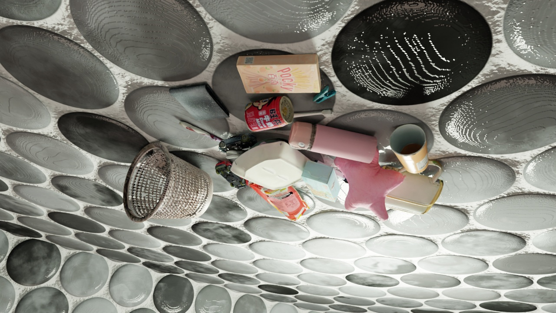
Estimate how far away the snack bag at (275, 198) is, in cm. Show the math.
Edge pixels: (248, 182), (295, 220)
True size across the line of sight ≈ 19.0 cm
Apparent size = √((295 − 248)² + (220 − 182)²) = 60 px
Focal length ≈ 400 px
Depth = focal length × true size ÷ apparent size = 400 × 19.0 ÷ 60 = 126.7 cm
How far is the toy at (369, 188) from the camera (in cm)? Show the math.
Edge pixels: (376, 147), (376, 216)
True size across the line of sight ≈ 17.5 cm
Apparent size = 216 − 147 = 69 px
Depth = focal length × true size ÷ apparent size = 400 × 17.5 ÷ 69 = 101.4 cm
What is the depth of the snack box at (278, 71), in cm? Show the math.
Edge pixels: (239, 75), (319, 73)
True size across the line of sight ≈ 15.8 cm
Apparent size = √((319 − 239)² + (75 − 73)²) = 80 px
Depth = focal length × true size ÷ apparent size = 400 × 15.8 ÷ 80 = 79.0 cm
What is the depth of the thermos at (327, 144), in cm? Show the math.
Edge pixels: (289, 133), (377, 150)
True size across the line of sight ≈ 21.1 cm
Apparent size = √((377 − 289)² + (150 − 133)²) = 90 px
Depth = focal length × true size ÷ apparent size = 400 × 21.1 ÷ 90 = 93.8 cm
